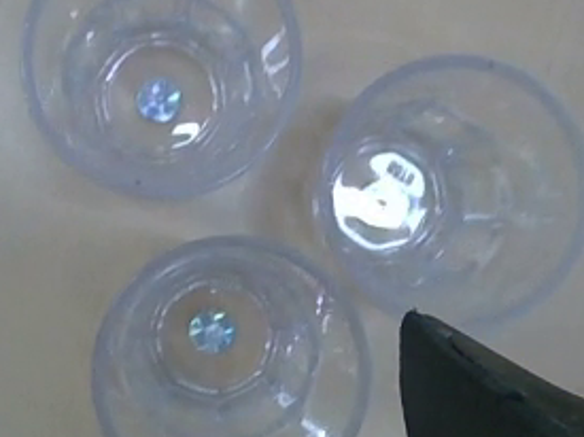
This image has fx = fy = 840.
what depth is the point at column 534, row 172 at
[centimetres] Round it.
28 cm

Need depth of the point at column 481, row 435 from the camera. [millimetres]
111 mm

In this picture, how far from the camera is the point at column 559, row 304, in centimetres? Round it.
28 cm

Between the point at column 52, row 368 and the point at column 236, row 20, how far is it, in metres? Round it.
0.12 m

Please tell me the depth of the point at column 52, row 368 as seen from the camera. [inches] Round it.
10 in

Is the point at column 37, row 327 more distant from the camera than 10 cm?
yes

